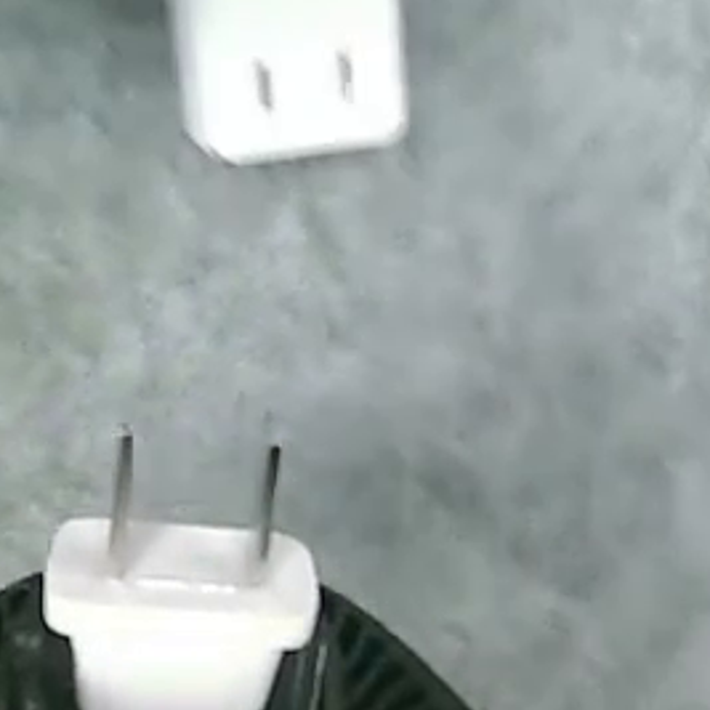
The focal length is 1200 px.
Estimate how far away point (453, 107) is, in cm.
19.3
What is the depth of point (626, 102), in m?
0.20
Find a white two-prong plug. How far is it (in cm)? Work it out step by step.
Position in the image: (179, 615)
Opposite edges: (79, 679), (312, 625)
Apparent span = √((312 - 79)² + (679 - 625)²) = 239 px
Physical span ≈ 2.4 cm
Distance from the camera = focal length · physical span / apparent span = 1200 · 2.4 / 239 = 12.1 cm
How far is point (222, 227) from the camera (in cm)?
19.3
